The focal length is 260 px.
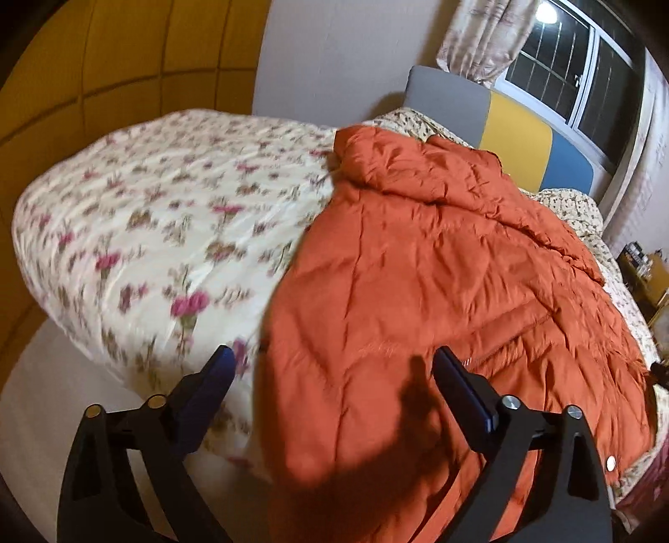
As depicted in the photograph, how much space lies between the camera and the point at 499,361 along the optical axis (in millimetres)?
133

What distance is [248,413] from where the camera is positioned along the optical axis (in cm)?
11.0

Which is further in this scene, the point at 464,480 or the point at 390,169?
the point at 390,169

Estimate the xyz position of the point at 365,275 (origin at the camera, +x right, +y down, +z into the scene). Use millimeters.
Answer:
(20, -3, 166)

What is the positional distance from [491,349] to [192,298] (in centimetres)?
19.1

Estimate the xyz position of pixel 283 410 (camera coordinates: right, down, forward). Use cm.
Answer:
(-2.4, 6.1, 10.8)

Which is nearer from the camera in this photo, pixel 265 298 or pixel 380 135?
pixel 265 298

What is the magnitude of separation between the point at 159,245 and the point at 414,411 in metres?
0.209

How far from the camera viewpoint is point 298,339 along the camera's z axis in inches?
5.24

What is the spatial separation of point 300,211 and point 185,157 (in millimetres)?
247

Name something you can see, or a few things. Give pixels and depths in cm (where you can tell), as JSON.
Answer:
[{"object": "snap button", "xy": [611, 463]}, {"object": "white floral quilt", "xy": [167, 217], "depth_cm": 19.7}, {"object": "window", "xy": [577, 71]}, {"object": "large orange quilted jacket", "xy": [439, 293], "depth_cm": 16.1}]

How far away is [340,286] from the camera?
15.6cm

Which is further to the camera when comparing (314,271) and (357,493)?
(314,271)

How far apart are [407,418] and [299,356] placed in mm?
63

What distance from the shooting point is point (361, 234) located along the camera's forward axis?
0.640ft

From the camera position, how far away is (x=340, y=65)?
43.93 inches

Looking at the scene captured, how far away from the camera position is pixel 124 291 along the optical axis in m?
0.137

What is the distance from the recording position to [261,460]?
95 mm
